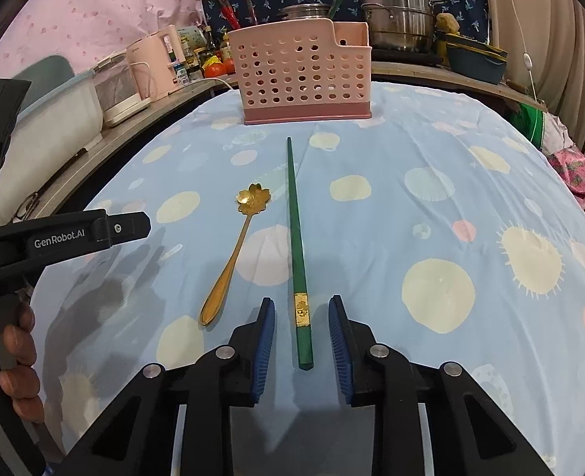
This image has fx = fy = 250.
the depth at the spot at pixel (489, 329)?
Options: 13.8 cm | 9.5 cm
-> 9.5 cm
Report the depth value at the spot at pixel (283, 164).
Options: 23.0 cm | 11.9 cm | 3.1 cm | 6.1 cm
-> 23.0 cm
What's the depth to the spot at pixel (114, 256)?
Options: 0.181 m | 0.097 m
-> 0.181 m
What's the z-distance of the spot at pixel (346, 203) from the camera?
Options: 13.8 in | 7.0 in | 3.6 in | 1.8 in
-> 7.0 in
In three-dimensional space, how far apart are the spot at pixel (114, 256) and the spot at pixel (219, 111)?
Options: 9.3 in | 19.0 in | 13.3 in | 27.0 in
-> 13.3 in
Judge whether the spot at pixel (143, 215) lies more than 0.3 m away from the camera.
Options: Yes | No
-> No
